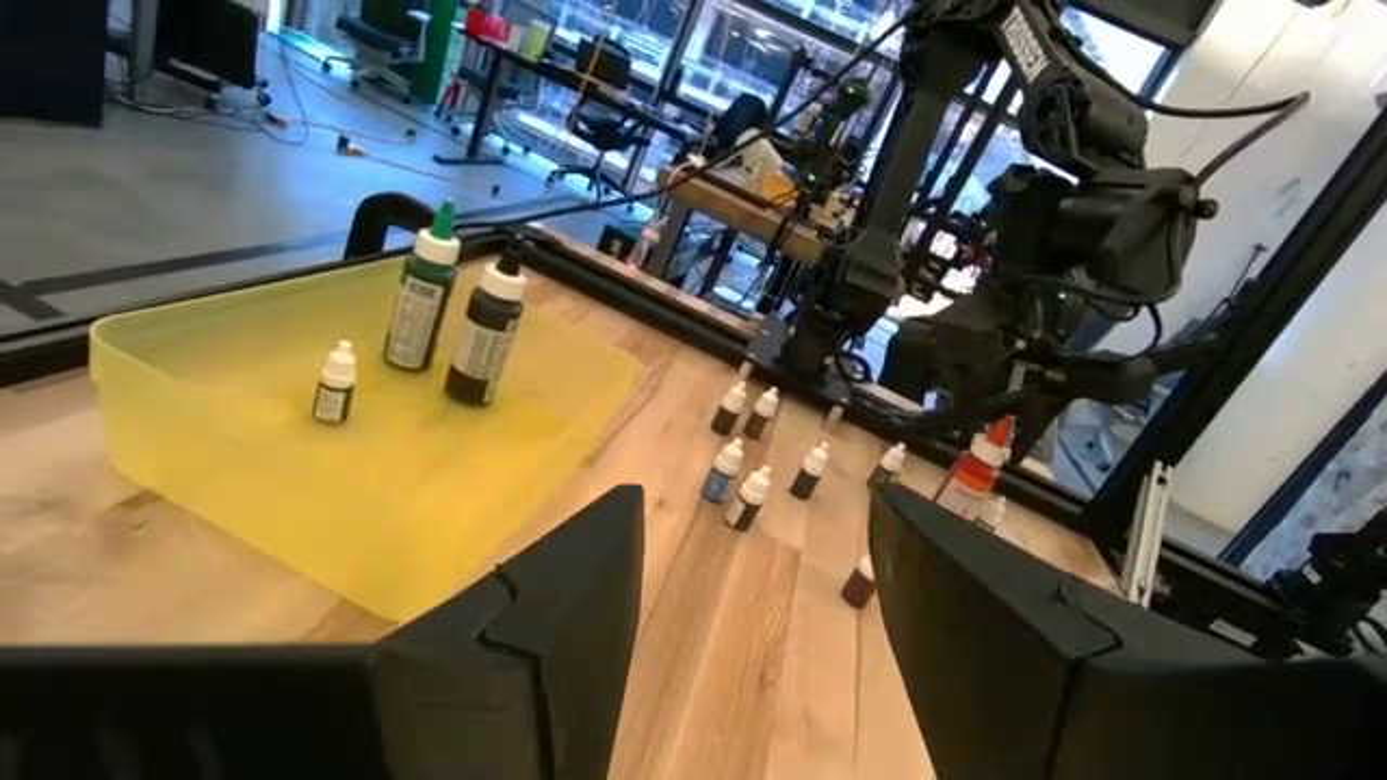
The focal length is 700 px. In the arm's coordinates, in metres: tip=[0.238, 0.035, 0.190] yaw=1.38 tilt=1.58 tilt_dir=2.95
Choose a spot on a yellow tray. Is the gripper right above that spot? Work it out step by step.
Yellow tray: at (258, 453)
Where the gripper would land: below the image
Offset right in the image ≈ -0.150 m
Offset up in the image ≈ 0.167 m
Image right, in the arm's axes = (cos(yaw), sin(yaw)) = (cos(1.38), sin(1.38)) = (0.190, 0.982)
Image up, in the arm's axes = (-sin(yaw), cos(yaw)) = (-0.982, 0.190)
Move = offset right * image right + offset up * image up = -0.150 * (0.190, 0.982) + 0.167 * (-0.982, 0.190) = (-0.192, -0.116) m
Goal = tip + move = (0.238, 0.035) + (-0.192, -0.116) = (0.046, -0.081) m
Distance to move = sqrt((-0.192)^2 + (-0.116)^2) = 0.224 m
Lined up (within 0.02 m)? 0.224 >= 0.02, so no
